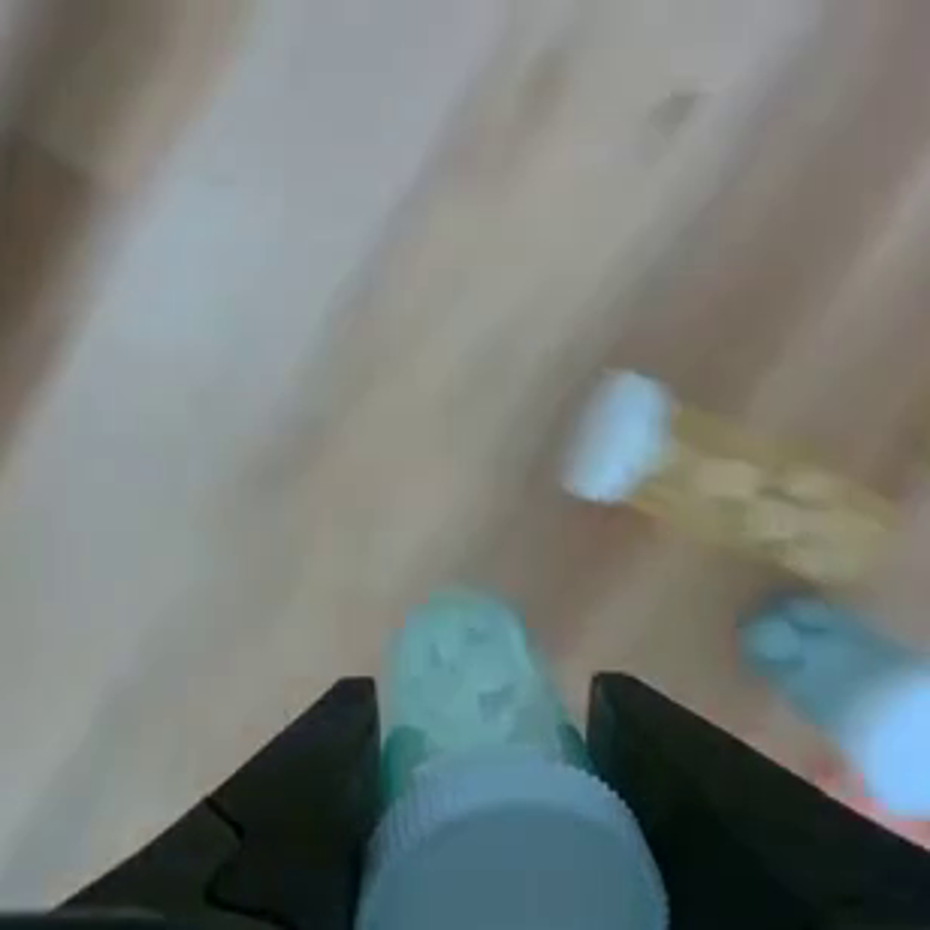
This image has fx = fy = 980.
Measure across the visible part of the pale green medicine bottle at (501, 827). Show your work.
Physical size: about 2.0 cm
Endpoints: (386, 815), (644, 842)
Size in pixels = sqrt((644 - 386)^2 + (842 - 815)^2) = 259 px
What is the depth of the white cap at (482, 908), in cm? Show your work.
Physical size: about 2.3 cm
Endpoints: (357, 908), (665, 908)
Size in pixels = 665 - 357 = 308 px
Distance from the camera = focal length * physical size / size in pixels = 980 * 2.3 / 308 = 7.3 cm
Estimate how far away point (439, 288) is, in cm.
20.3
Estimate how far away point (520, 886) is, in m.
0.07
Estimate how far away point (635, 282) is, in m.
0.20
